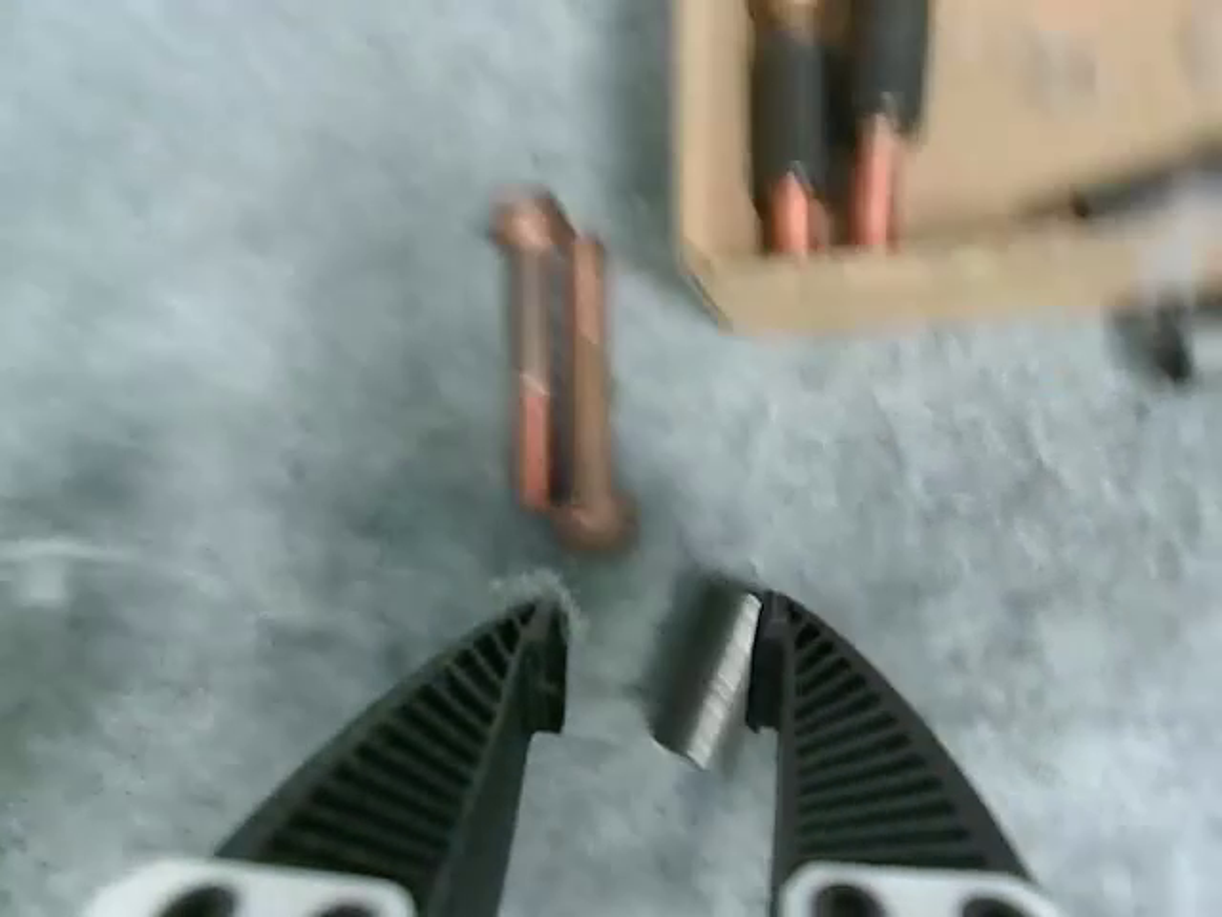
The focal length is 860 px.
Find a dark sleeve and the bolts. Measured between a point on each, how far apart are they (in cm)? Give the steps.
Dark sleeve: pixel (707, 667), depth ≈ 17.0 cm
Bolts: pixel (554, 384), depth ≈ 19.7 cm
Difference in the image plane ≈ 6.7 cm
Depth difference = 19.7 - 17.0 = 2.7 cm
Distance = sqrt(difference in the image plane^2 + depth difference^2) = sqrt(6.7^2 + 2.7^2) = 7.2 cm
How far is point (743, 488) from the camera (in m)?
0.183
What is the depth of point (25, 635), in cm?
23.2
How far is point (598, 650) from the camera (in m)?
0.187
